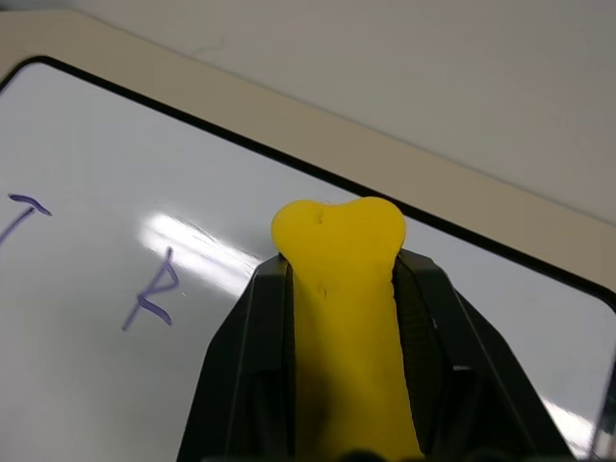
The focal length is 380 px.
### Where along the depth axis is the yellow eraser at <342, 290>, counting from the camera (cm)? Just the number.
9.2

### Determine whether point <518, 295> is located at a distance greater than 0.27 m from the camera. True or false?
false

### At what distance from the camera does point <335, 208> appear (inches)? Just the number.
4.0

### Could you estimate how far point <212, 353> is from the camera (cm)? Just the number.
6.6

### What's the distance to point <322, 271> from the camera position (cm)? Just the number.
9.4

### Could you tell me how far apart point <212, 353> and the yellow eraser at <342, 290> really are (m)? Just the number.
0.036

